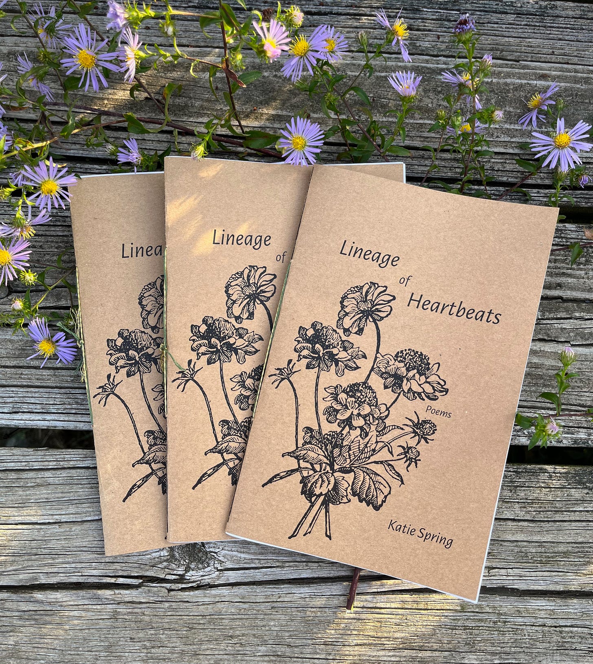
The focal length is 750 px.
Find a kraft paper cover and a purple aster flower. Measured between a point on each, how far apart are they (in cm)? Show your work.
Kraft paper cover: at (396, 379), depth ≈ 42.1 cm
Purple aster flower: at (88, 58), depth ≈ 41.6 cm
Gap across the image ≈ 24.7 cm
Depth gap = 42.1 − 41.6 = 0.5 cm
Total distance = √(gap across the image² + depth gap²) = √(24.7² + 0.5²) = 24.7 cm
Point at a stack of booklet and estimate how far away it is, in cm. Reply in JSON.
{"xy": [312, 356], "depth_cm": 42.4}
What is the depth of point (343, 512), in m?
0.418
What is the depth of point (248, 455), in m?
0.422
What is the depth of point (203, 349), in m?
0.428
